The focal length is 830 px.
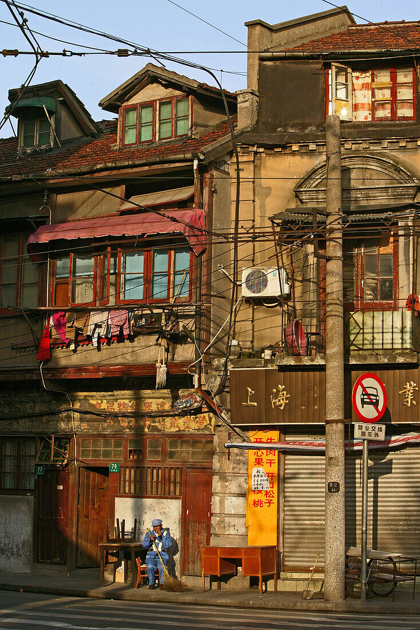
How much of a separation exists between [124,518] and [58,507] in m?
2.05

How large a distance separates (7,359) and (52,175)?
481cm

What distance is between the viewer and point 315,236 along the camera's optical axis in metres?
17.2

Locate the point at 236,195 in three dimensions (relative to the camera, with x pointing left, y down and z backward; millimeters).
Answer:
(-596, -2716, -18812)

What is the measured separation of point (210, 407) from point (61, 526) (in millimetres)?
5341

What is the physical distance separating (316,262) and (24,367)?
772 cm

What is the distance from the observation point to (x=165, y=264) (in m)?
19.7

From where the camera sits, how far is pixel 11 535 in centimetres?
2127

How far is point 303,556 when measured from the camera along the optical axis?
17.4 metres

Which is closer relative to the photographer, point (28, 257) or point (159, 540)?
point (159, 540)

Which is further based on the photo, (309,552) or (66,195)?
(66,195)

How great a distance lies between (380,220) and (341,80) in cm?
377

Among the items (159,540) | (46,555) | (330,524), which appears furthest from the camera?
(46,555)

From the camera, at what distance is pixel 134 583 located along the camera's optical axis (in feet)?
58.9

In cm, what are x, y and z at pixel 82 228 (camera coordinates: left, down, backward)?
(306, -209, -1998)

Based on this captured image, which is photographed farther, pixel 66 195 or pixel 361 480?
pixel 66 195

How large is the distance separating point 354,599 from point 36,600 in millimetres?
5994

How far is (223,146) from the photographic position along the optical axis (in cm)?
1923

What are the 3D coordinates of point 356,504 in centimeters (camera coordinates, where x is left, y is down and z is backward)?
(-301, 391, -1716)

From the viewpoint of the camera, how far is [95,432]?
67.7 ft

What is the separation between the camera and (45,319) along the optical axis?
20.8m

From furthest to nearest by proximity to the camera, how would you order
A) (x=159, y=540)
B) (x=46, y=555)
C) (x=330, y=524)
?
(x=46, y=555)
(x=159, y=540)
(x=330, y=524)

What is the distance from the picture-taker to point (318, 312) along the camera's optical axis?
18203 millimetres
